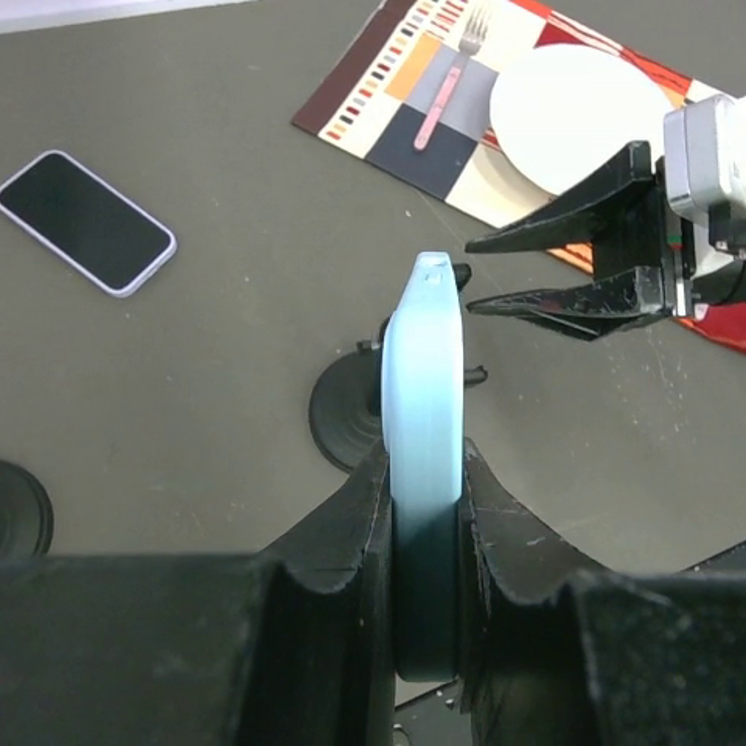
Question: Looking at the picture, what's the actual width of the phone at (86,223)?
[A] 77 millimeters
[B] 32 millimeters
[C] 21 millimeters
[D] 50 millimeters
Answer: A

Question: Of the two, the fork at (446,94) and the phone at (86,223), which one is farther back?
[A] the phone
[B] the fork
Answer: B

